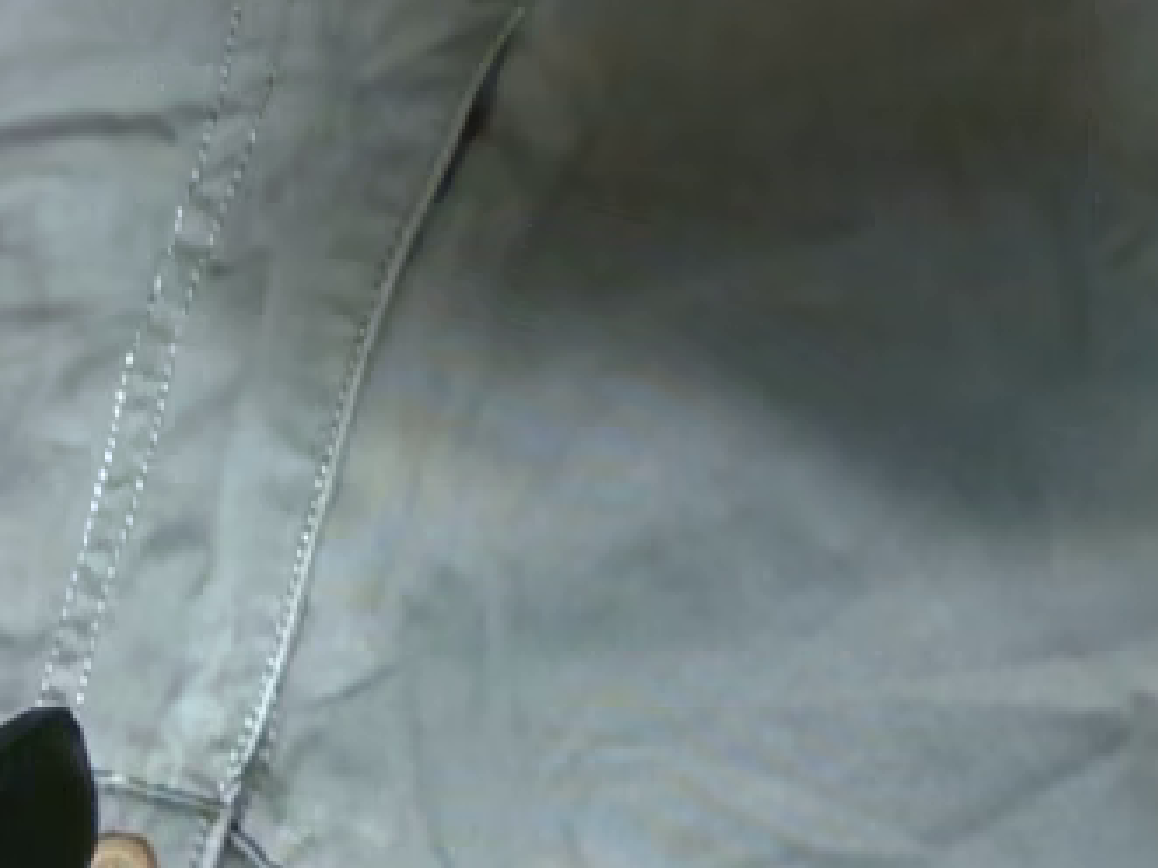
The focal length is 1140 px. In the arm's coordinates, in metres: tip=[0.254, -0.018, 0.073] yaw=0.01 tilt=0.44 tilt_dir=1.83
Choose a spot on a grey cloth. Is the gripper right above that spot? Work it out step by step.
Grey cloth: at (1044, 334)
Going straight down, the gripper lands at: (703, 601)
Error right in the image ≈ 0.051 m
Error up in the image ≈ 0.042 m
Image right, in the arm's axes = (cos(yaw), sin(yaw)) = (cos(0.01), sin(0.01)) = (1.000, 0.010)
Image up, in the arm's axes = (-sin(yaw), cos(yaw)) = (-0.010, 1.000)
Move = error right · image right + error up · image up = 0.051 · (1.000, 0.010) + 0.042 · (-0.010, 1.000) = (0.051, 0.043) m
New position = tip + move = (0.254, -0.018) + (0.051, 0.043) = (0.305, 0.025) m
Distance to move = √(0.051² + 0.043²) = 0.067 m
Lined up (within 0.02 m)? 0.067 ≥ 0.02, so no
